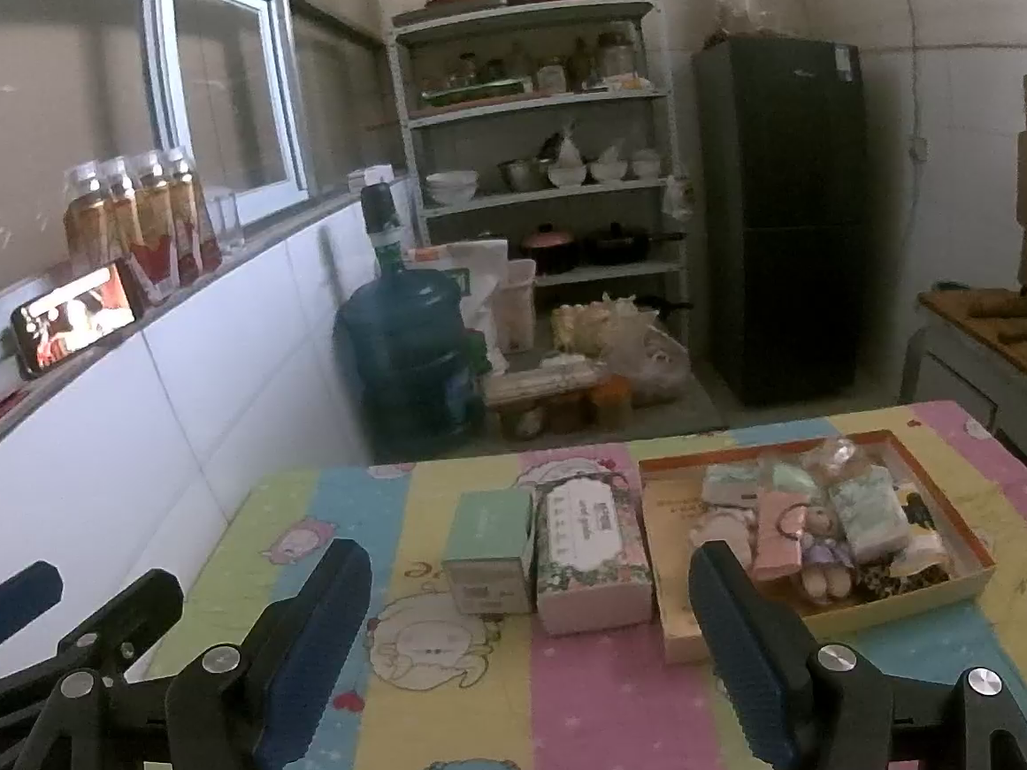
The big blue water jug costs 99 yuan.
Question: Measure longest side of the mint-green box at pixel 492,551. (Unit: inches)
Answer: It's about 4.3 inches long.

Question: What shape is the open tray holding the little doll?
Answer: The open tray is rectangular.

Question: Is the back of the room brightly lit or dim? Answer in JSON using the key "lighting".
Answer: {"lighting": "dim"}

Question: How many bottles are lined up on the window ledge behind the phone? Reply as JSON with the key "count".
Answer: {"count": 4}

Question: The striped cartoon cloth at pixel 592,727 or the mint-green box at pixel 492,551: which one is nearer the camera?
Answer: The striped cartoon cloth is nearer.

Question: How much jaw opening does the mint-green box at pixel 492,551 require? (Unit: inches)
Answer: It measures about 2.8 inches.

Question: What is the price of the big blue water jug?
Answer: 99 yuan

